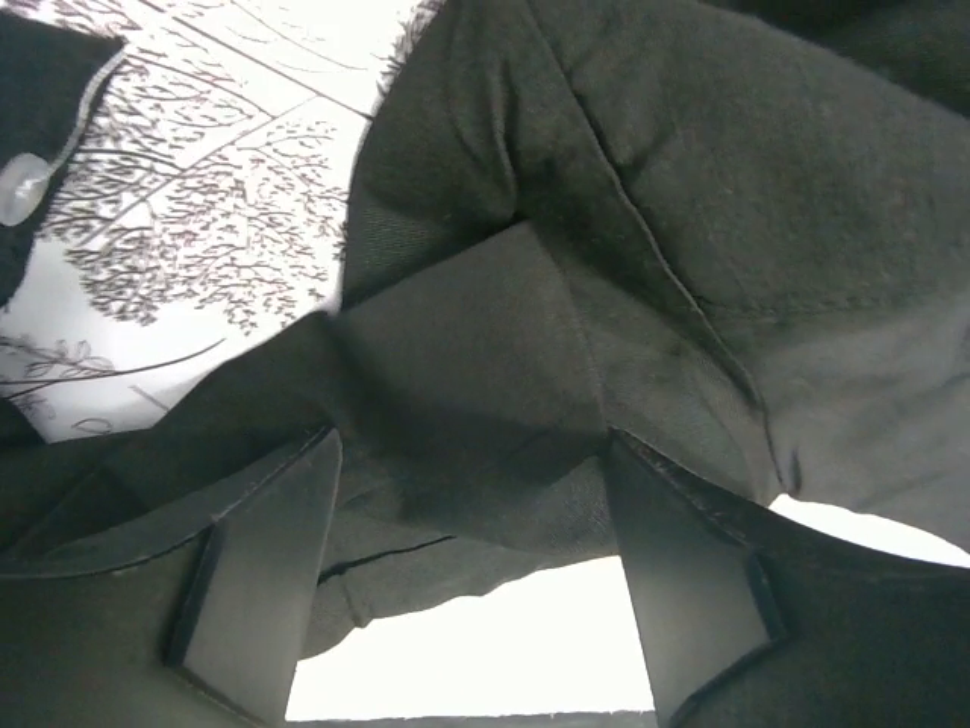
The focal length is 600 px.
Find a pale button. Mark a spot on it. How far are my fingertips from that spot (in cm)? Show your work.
Where the fingertips would meet: pixel (467, 441), depth ~ 14.9 cm
Pale button: pixel (25, 178), depth ~ 10.0 cm
Ahead = object depth - fingertip depth = 10.0 - 14.9 = -4.9 cm
Right of the fingertips ~ -7.5 cm
Down from the fingertips ~ -5.0 cm
Straight-line distance = sqrt(ahead**2 + right**2 + down**2) = sqrt((-4.9)**2 + (-7.5)**2 + (-5.0)**2) = 10.3 cm
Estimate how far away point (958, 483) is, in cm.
24.9
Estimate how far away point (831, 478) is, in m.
0.23
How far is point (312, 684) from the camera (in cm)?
21.1
